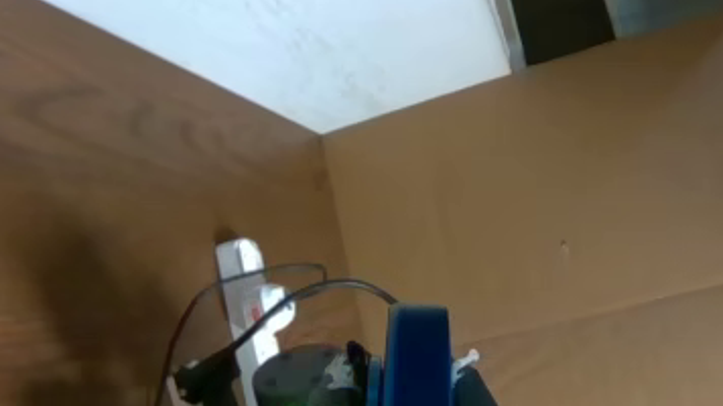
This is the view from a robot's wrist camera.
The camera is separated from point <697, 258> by ninety-four centimetres.
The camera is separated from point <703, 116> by ninety-five centimetres.
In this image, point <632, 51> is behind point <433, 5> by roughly twenty-five centimetres.
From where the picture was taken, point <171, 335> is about sixty-three centimetres away.
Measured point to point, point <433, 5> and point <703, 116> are forty-nine centimetres apart.
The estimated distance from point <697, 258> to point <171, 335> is seventy-four centimetres.
